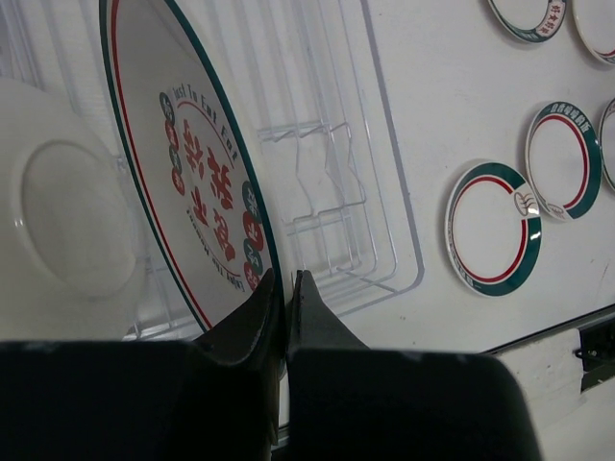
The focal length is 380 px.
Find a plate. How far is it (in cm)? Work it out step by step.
Pixel: (494, 228)
Edges: (493, 162), (493, 296)
Span in pixels = 296 - 162 = 134 px
Real span ≈ 20.2 cm
Distance = focal length × real span / span in pixels = 380 × 20.2 / 134 = 57.3 cm
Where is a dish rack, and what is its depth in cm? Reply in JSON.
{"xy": [302, 60], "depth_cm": 44.7}
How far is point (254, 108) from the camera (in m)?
0.421
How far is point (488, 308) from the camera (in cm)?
56.5
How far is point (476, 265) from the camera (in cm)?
55.6
